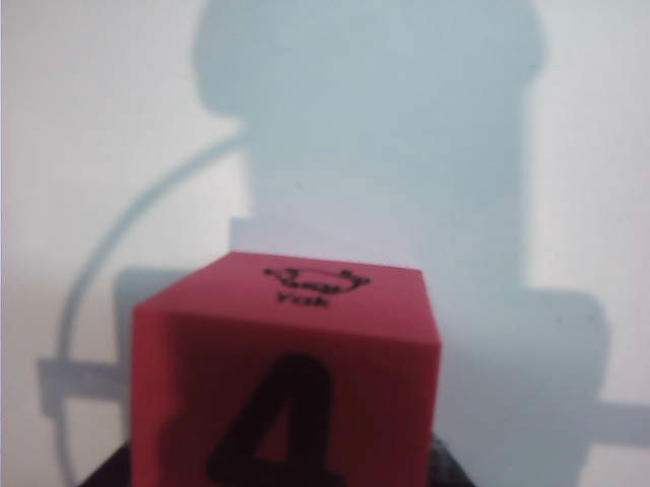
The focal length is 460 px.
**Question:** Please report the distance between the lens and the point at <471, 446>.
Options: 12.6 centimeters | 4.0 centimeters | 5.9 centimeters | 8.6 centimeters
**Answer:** 12.6 centimeters

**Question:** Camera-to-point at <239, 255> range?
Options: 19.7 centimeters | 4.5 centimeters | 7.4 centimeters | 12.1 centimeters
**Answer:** 12.1 centimeters

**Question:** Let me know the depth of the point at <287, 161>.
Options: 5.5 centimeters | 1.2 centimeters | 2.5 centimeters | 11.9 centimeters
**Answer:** 11.9 centimeters

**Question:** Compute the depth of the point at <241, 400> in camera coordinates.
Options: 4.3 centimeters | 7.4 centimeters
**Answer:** 7.4 centimeters

